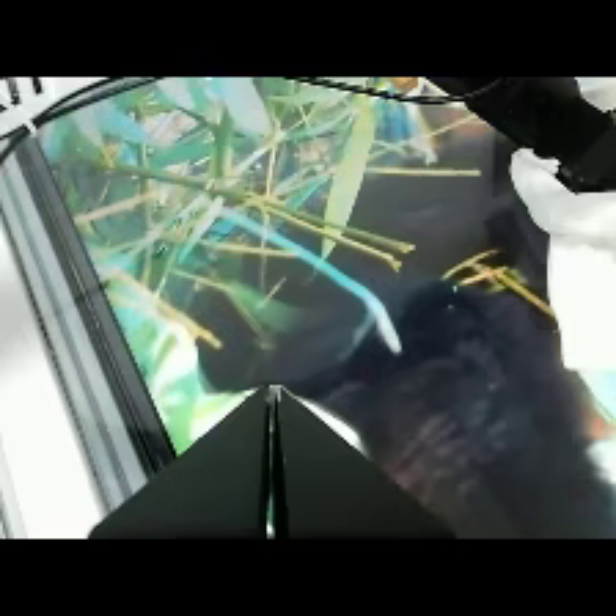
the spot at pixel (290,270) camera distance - 573 millimetres
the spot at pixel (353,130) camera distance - 631 millimetres
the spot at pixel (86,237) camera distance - 673 millimetres
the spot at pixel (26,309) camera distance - 649 millimetres
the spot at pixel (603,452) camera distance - 427 millimetres
